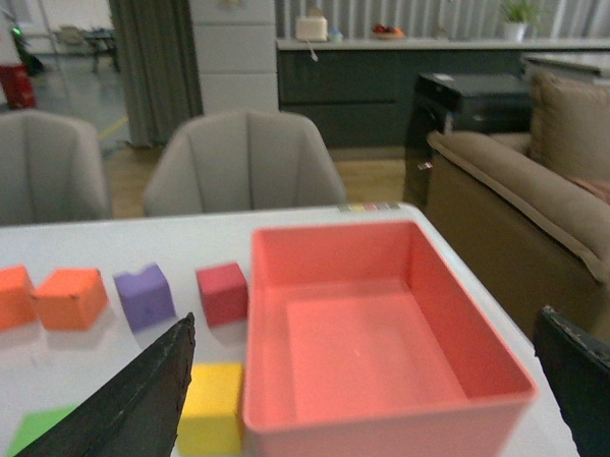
In terms of distance to the camera, between pixel (334, 218) and pixel (291, 141) the larger belongs to pixel (291, 141).
In terms of distance to the camera, between pixel (545, 123) and pixel (269, 122) the larger belongs to pixel (545, 123).
In terms of distance to the camera, between pixel (222, 278) and pixel (397, 385) the larger belongs to pixel (222, 278).
From the lens, pixel (435, 139) is about 180 centimetres away.
In the real scene, pixel (291, 141) and pixel (334, 218) are separated by 29 centimetres, point to point.
The actual distance between pixel (435, 139) and pixel (222, 278) is close to 150 centimetres.
Measured in 3D, the distance from pixel (269, 122) to pixel (545, 123) is 117 centimetres.
